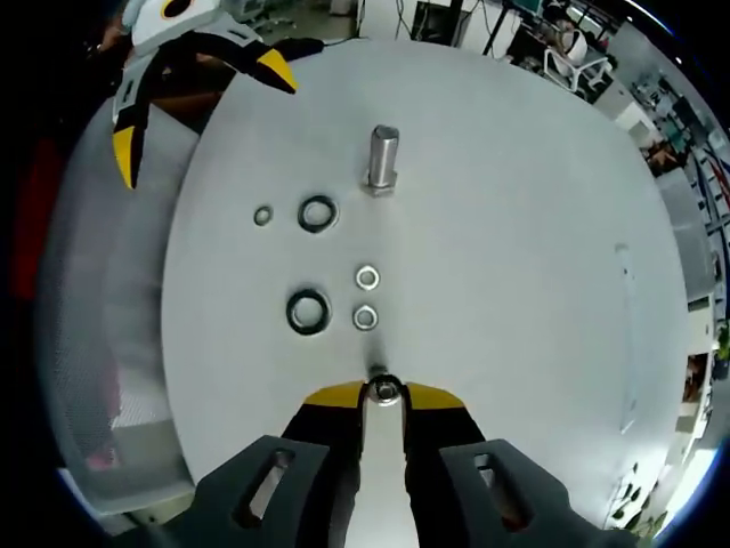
Point (380,328) is how far from point (503,121) in cm? Answer in JSON. -> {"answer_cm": 30.9}
Point (368,243) is how far from point (281,180) in cm? Answer in JSON. -> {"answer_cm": 10.4}
Point (194,227) is how far from point (528,298) in cm? Answer in JSON. -> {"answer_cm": 32.5}
Which is at less depth: point (427,400) or point (368,243)? Answer in JSON. -> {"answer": "point (427,400)"}
Which one is deeper in the image, point (503,121) or point (194,227)? Answer in JSON. -> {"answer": "point (503,121)"}
How far into the scene is point (281,180), counting from the camera in cm? Answer in JSON. -> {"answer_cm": 20.1}
